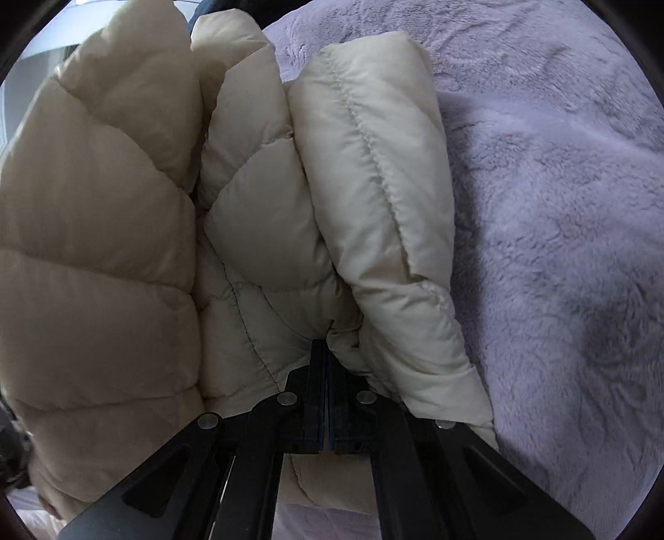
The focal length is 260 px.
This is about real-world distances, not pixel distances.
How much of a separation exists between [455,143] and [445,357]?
0.069 m

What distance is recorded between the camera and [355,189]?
6.2 centimetres

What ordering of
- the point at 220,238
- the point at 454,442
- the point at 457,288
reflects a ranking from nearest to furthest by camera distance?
the point at 454,442, the point at 457,288, the point at 220,238

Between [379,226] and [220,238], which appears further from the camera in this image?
[220,238]

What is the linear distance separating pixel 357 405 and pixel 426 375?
25 millimetres

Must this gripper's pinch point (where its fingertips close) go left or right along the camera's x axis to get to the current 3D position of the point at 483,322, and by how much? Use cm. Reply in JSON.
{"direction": "right", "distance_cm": 4.6}

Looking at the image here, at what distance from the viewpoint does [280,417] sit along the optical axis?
6.9 centimetres

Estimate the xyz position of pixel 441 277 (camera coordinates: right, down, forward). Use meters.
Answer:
(0.030, -0.002, 0.061)

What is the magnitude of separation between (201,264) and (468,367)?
5.00 inches

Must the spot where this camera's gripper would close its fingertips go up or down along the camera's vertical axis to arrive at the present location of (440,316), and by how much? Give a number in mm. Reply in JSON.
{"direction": "up", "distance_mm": 29}

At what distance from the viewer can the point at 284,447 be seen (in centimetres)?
6.2

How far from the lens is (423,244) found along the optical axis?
5.9 centimetres

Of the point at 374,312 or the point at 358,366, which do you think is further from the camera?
the point at 358,366

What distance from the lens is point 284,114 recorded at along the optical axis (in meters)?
0.068

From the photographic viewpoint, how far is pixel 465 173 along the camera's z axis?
0.068 metres

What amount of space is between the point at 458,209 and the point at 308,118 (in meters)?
0.054

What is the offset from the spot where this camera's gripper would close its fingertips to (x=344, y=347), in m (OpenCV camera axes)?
(0.006, -0.014, -0.040)

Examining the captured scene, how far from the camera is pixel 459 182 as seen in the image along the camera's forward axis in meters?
0.070

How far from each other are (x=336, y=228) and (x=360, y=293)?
1.9cm

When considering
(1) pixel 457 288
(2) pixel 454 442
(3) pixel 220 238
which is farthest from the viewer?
(3) pixel 220 238

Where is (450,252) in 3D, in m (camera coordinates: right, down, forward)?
(0.034, -0.008, 0.062)

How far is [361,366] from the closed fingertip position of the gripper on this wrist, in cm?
4.6

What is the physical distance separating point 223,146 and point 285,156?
0.030 metres

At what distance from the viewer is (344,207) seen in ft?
0.210

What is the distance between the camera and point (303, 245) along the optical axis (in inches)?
3.15

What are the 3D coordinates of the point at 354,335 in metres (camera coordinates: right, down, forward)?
(0.011, 0.019, 0.091)
